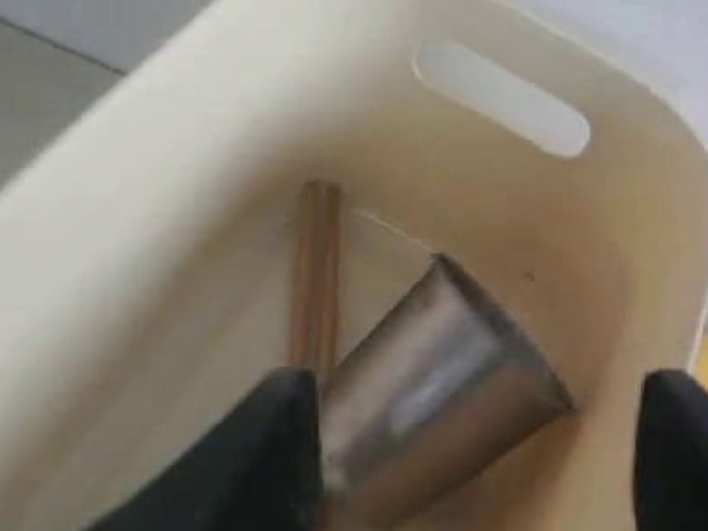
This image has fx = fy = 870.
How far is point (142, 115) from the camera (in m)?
0.261
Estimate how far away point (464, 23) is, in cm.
33.2
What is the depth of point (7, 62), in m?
0.424
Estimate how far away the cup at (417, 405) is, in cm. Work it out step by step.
True size ≈ 6.3 cm
Opposite edges: (368, 335), (469, 480)
Size in pixels = √((469 - 368)² + (480 - 335)²) = 177 px
Depth = focal length · true size / size in pixels = 870 · 6.3 / 177 = 31.0 cm
